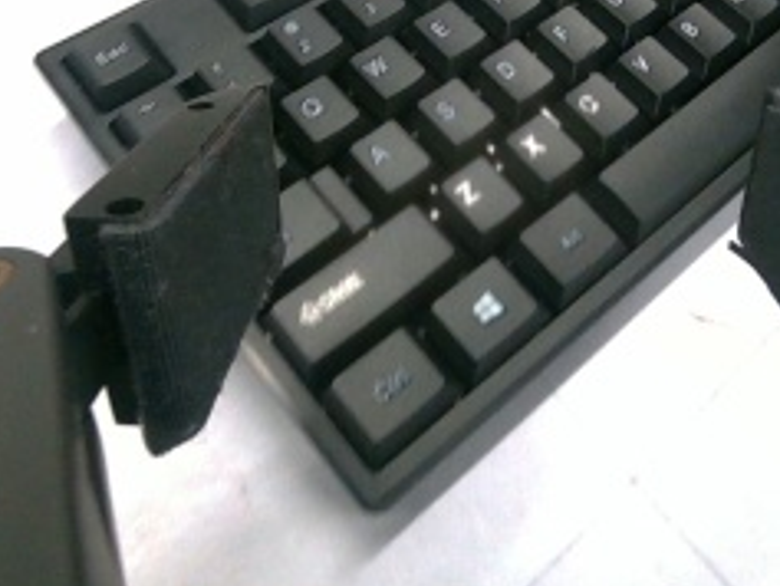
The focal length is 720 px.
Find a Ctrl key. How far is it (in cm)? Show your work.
Position in the image: (390, 396)
Opposite edges: (346, 433), (429, 363)
Size in the image = √((429 − 346)² + (433 − 363)²) = 109 px
True size ≈ 2.0 cm
Distance from the camera = focal length × true size ÷ size in the image = 720 × 2.0 ÷ 109 = 13.2 cm
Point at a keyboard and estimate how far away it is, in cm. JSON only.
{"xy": [518, 31], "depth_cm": 17.8}
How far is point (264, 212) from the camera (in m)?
0.10
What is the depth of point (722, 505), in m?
0.14
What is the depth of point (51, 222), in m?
0.16
